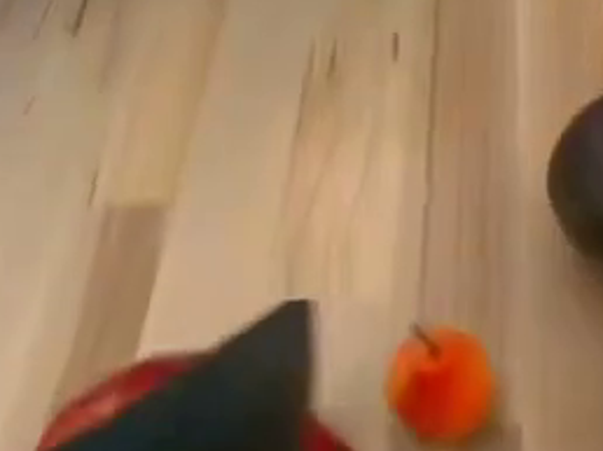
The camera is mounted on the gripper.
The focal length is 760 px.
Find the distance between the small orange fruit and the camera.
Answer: 20.7 centimeters
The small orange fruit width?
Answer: 3.1 centimeters
